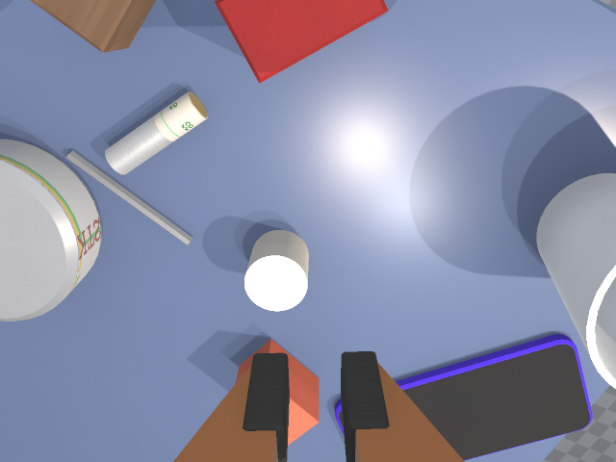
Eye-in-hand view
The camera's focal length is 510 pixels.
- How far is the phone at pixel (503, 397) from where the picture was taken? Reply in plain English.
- Approximately 292 millimeters.
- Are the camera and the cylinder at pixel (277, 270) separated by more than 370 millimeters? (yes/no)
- No.
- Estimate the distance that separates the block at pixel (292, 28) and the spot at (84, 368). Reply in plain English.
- Close to 232 millimeters.
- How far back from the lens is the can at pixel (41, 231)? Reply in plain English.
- The depth is 228 millimeters.
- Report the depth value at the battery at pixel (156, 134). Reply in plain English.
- I'd say 231 millimeters.
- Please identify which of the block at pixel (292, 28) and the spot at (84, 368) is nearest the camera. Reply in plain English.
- The block at pixel (292, 28) is closer to the camera.
